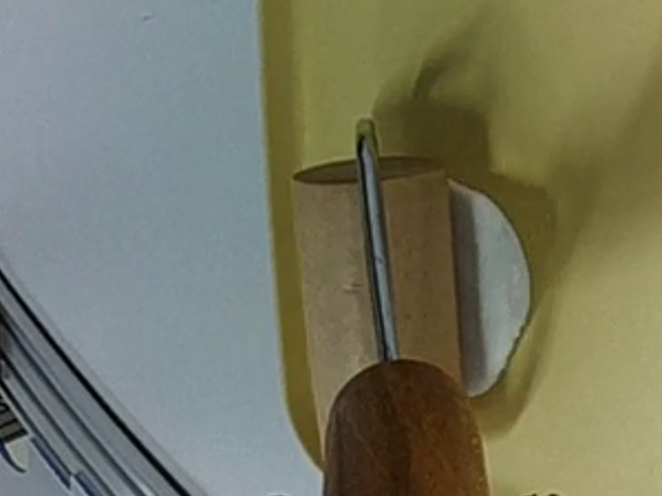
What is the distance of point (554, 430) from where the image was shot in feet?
0.676

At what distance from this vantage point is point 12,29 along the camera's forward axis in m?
0.375

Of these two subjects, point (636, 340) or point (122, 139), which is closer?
point (636, 340)

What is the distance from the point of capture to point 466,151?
200 millimetres

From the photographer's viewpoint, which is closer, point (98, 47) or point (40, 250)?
point (98, 47)

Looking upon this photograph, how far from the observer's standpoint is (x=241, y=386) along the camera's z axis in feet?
1.005

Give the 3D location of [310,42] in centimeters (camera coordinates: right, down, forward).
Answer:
(-0.7, -6.3, 22.9)

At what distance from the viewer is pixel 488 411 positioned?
220 mm

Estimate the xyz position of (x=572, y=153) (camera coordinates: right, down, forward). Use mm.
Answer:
(59, -23, 179)

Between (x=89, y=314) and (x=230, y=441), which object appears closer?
(x=230, y=441)

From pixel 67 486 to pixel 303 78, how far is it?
332 mm

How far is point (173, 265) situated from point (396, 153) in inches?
5.34

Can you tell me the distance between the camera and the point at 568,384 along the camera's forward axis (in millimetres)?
199

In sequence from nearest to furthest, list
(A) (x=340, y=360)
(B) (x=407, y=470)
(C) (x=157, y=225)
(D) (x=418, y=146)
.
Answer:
(B) (x=407, y=470)
(A) (x=340, y=360)
(D) (x=418, y=146)
(C) (x=157, y=225)

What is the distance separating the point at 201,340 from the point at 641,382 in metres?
0.188

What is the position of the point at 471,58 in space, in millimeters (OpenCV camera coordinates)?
(36, -49, 191)

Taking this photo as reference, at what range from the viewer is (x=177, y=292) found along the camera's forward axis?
0.320m

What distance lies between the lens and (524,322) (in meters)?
0.201

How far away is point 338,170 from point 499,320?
6.4 centimetres

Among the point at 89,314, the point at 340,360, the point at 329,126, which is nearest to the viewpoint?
the point at 340,360

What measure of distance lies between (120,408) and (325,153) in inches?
8.80

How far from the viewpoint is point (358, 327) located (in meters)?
0.176

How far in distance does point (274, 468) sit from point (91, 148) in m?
0.164
